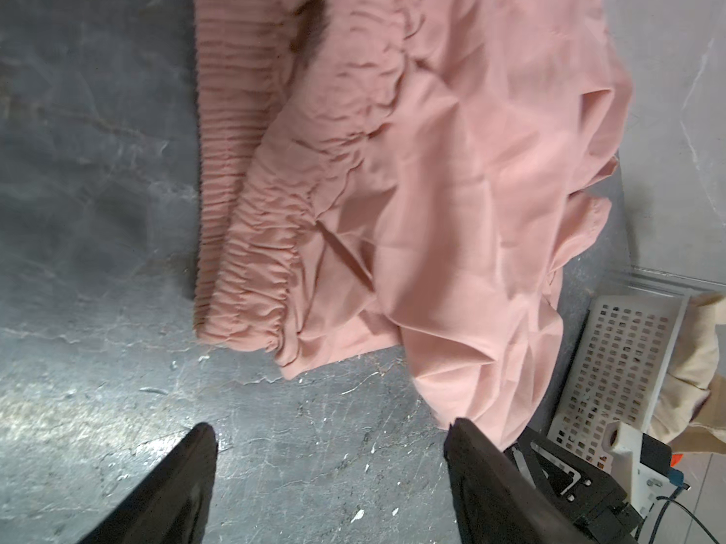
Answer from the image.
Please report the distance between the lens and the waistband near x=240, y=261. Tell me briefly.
12.7 centimetres or so.
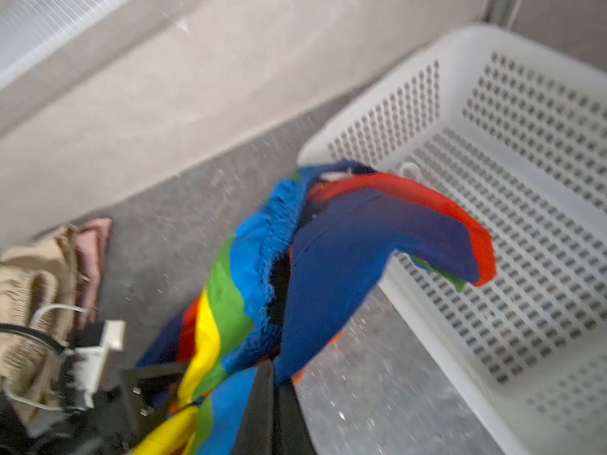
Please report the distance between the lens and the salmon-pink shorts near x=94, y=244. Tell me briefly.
47.1 centimetres or so.
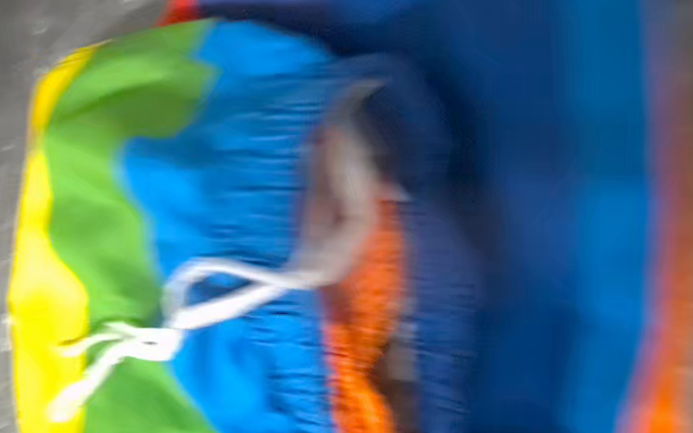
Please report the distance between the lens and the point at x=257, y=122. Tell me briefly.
16.4 centimetres or so.
